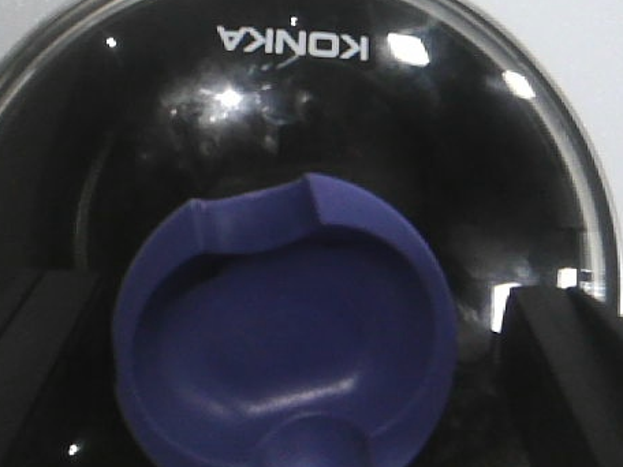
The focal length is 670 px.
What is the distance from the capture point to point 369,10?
159 millimetres

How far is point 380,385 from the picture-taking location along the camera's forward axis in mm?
123

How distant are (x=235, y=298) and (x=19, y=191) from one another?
0.08 m

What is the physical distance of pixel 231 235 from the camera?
0.12 m

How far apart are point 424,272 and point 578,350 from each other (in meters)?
0.03

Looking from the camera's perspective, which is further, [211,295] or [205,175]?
[205,175]

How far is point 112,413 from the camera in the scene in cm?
15.3

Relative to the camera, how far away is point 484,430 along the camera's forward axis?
170mm

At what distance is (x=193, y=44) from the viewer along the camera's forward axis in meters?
0.16

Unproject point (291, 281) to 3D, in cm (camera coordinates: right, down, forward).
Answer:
(-0.4, 0.9, 12.2)

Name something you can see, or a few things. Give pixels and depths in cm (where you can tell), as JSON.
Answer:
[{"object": "glass lid", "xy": [284, 93]}, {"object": "blue knob", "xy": [284, 351], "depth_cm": 12.3}]

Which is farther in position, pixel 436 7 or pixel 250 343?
pixel 436 7

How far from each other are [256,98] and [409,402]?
7.8cm

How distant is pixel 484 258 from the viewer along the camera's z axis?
0.17 metres

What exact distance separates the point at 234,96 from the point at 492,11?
13.7 cm

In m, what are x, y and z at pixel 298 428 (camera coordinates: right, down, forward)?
(-0.002, 0.034, 0.123)

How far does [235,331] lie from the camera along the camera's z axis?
0.12 m

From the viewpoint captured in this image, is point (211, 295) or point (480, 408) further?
point (480, 408)
